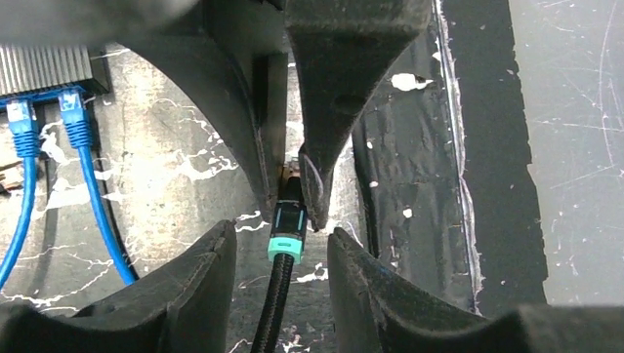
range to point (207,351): 0.082 metres
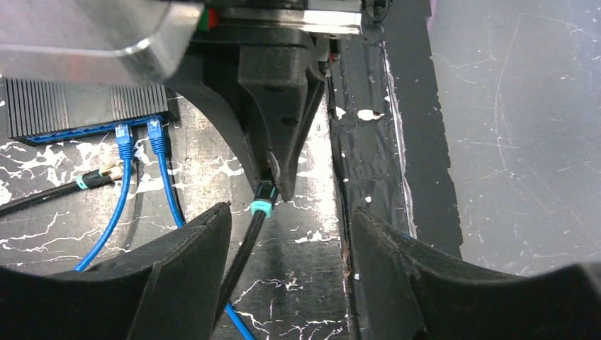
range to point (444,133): 0.333 metres
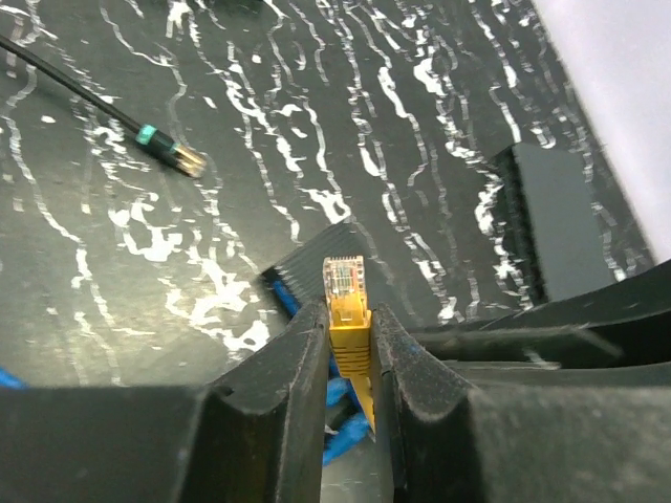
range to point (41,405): 0.034 metres
